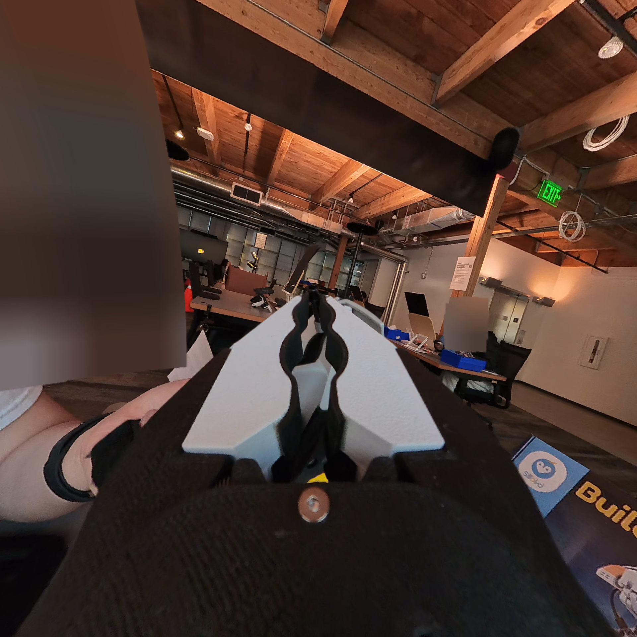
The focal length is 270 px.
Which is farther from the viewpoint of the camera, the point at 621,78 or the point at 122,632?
the point at 621,78

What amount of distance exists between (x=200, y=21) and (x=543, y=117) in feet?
11.458

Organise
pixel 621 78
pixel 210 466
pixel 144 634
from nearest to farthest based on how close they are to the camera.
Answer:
pixel 144 634, pixel 210 466, pixel 621 78

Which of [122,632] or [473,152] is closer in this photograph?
[122,632]

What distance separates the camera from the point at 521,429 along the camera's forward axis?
10.910ft

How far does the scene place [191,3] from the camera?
209.9 cm

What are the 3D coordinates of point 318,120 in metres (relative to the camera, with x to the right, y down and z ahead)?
(-0.005, -1.859, 2.515)

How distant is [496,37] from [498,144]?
38.73 inches

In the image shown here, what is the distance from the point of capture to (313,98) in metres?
2.467

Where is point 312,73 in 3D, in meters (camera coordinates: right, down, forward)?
(-0.059, -2.225, 2.424)

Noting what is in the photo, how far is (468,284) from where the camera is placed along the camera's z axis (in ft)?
10.964

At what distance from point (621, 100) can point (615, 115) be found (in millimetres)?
104

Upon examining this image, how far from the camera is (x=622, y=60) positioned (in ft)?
7.220

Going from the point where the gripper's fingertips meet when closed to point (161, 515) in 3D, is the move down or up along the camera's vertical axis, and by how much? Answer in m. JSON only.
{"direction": "down", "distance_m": 0.049}

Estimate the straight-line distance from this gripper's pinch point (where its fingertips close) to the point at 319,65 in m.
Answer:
3.240

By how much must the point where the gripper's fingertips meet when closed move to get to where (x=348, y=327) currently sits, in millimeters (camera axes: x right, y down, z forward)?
(14, 17, -48)

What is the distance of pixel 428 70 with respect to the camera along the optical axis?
107.30 inches

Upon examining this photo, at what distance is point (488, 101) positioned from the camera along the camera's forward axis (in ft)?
9.511

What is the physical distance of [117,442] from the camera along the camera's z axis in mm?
137

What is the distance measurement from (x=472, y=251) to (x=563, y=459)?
365.6cm

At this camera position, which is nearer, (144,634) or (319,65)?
(144,634)

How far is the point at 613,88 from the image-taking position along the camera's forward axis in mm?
2370

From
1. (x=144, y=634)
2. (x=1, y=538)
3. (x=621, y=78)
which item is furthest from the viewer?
(x=621, y=78)

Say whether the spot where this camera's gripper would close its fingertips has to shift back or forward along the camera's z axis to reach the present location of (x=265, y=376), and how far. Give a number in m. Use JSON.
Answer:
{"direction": "back", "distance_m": 0.070}

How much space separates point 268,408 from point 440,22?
3507 millimetres

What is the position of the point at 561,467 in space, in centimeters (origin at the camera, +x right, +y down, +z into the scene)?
(26.4, 16.2, 29.0)

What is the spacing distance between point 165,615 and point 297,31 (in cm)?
344.4
